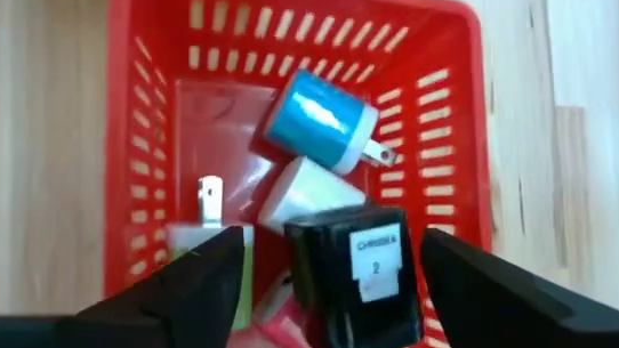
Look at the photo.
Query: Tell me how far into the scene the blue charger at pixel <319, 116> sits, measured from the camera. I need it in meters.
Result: 0.133 m.
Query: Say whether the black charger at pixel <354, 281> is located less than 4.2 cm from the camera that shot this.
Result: No.
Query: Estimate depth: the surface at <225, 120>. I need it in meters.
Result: 0.150 m.
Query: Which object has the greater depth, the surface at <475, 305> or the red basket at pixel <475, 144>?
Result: The red basket at pixel <475, 144>.
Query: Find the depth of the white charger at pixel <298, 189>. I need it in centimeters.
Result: 12.8 cm.
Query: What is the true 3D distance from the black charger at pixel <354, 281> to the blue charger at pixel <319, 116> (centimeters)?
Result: 6.1 cm.
